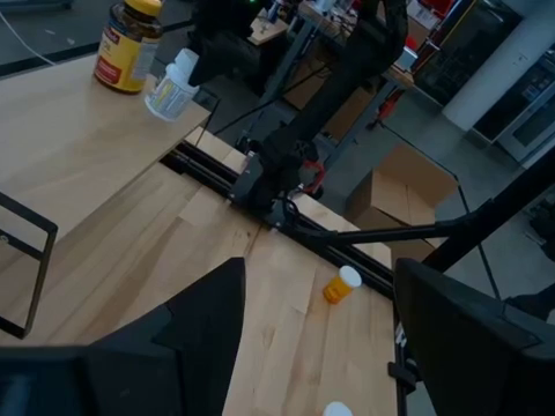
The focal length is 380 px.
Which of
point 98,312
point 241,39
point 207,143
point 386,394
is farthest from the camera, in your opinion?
point 207,143

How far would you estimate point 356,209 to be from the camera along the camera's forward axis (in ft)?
8.69

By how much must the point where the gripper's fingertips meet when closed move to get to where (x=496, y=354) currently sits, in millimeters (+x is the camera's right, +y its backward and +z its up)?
(23, 48, -5)

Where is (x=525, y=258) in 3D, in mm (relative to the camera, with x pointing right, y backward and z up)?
(2900, -4248, -588)

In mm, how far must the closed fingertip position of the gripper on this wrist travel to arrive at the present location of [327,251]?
695

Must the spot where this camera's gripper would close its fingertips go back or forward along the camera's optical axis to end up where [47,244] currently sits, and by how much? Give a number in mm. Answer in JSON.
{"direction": "forward", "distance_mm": 213}

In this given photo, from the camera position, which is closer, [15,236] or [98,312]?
[15,236]

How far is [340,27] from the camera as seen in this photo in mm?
2127

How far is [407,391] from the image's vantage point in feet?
2.16

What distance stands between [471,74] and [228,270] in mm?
6336

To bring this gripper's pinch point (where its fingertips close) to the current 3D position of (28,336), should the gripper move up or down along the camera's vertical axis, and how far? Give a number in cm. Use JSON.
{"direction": "down", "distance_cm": 12.2}

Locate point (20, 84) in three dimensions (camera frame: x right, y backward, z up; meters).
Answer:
(-0.315, -0.466, 0.151)

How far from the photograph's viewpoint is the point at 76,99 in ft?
1.64

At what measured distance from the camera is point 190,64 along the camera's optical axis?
19.35 inches

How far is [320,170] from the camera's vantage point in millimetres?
2624

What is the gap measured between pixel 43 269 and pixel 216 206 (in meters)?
0.41

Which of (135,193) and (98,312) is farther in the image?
(135,193)

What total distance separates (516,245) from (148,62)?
4981 mm

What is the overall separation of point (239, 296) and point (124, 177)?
390 mm

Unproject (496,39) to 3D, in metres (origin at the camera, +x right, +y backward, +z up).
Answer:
(3.053, -5.094, 2.344)

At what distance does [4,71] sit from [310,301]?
2233 millimetres

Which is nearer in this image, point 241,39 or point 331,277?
point 241,39

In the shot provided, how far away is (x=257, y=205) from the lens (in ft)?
2.46

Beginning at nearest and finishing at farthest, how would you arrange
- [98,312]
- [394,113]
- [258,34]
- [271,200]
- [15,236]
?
[15,236] → [98,312] → [271,200] → [258,34] → [394,113]

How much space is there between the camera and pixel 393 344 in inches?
28.29

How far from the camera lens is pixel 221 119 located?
288.2 cm

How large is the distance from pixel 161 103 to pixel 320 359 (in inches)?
18.20
